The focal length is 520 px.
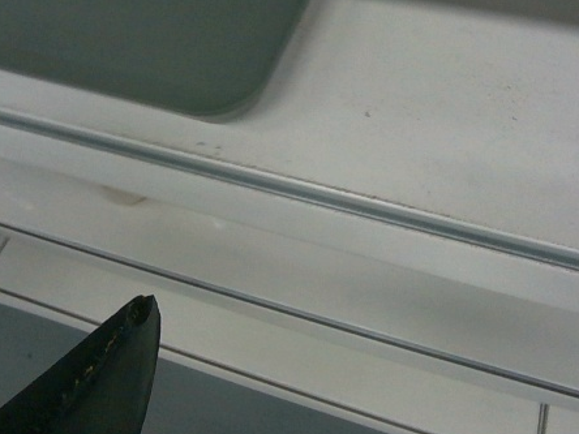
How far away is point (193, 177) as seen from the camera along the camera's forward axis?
266 mm

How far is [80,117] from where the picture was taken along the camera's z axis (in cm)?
28.7

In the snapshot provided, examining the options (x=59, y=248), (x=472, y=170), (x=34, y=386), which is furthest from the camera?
(x=59, y=248)

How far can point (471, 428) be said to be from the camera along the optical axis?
67.4cm

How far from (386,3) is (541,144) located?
0.12m

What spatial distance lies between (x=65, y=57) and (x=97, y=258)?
0.34m

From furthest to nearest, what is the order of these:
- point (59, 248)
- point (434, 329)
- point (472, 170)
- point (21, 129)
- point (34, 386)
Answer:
point (59, 248)
point (434, 329)
point (21, 129)
point (472, 170)
point (34, 386)

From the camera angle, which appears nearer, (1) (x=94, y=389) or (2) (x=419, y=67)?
(1) (x=94, y=389)

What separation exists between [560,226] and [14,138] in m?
0.29

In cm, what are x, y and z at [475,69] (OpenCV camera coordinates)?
(9.8, -7.8, 26.9)

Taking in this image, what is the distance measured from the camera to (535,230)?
227 millimetres

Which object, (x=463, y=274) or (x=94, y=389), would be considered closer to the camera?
(x=94, y=389)

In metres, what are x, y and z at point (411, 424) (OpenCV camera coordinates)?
(0.162, 0.274, 0.697)

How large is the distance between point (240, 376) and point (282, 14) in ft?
1.92

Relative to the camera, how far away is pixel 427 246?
0.24 meters

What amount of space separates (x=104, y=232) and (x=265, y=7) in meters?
0.38

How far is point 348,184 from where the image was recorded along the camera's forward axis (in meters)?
0.25

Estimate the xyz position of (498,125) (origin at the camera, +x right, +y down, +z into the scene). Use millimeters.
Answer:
(104, -45, 253)

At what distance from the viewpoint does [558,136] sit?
0.807ft

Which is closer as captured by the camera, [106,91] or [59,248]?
[106,91]

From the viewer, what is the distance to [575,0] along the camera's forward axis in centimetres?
28.2

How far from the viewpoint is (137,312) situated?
0.09 metres

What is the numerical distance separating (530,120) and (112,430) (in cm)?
23.6
